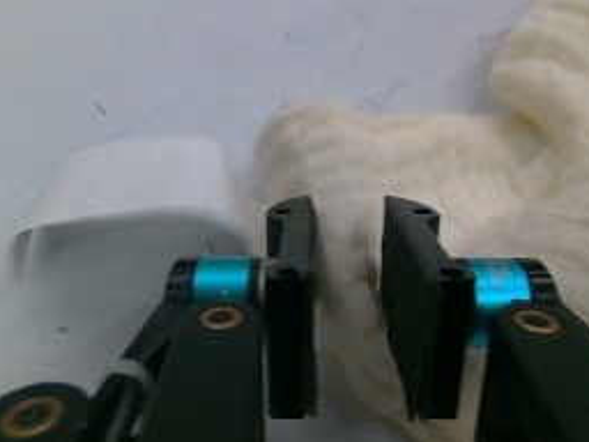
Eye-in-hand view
Measured from the camera, pixel column 541, row 245 is 11.7 cm away.
The camera is separated from pixel column 507, row 380 by 6.7 cm.
Pixel column 541, row 146 appears at a camera distance of 15.1 cm.
Out of pixel column 272, row 17 and pixel column 560, row 162, the one further from the camera is pixel column 272, row 17.
Pixel column 74, row 212 lies at roughly 12.5 cm from the camera.
